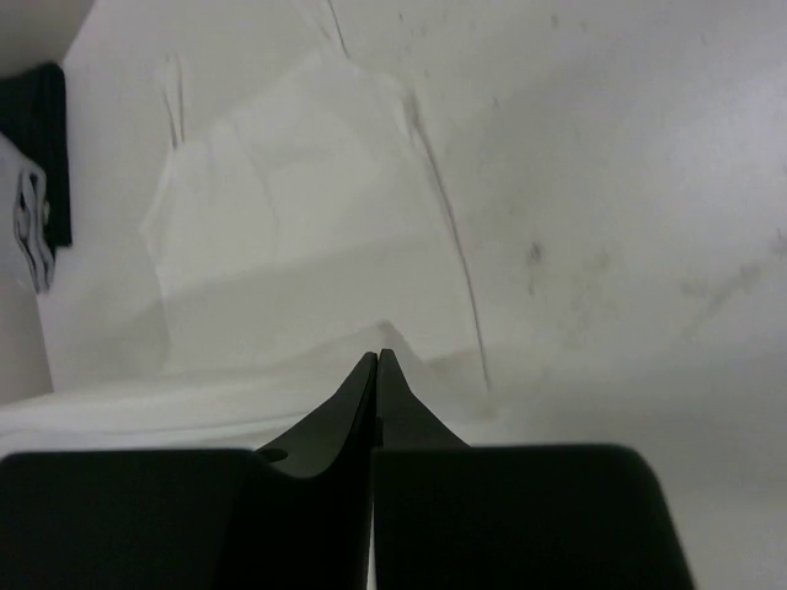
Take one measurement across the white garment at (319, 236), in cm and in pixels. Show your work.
Actual size ≈ 19.3 cm
Opposite edges: (310, 346), (334, 56)
Size in pixels = √((334 - 310)² + (346 - 56)²) = 291 px
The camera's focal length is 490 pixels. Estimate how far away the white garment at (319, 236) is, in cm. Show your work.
Distance = focal length × actual size / size in pixels = 490 × 19.3 / 291 = 32.5 cm
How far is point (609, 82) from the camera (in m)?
0.21
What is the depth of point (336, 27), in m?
0.30
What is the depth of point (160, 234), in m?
0.46
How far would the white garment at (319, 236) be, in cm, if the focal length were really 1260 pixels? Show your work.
Distance = focal length × actual size / size in pixels = 1260 × 19.3 / 291 = 83.6 cm
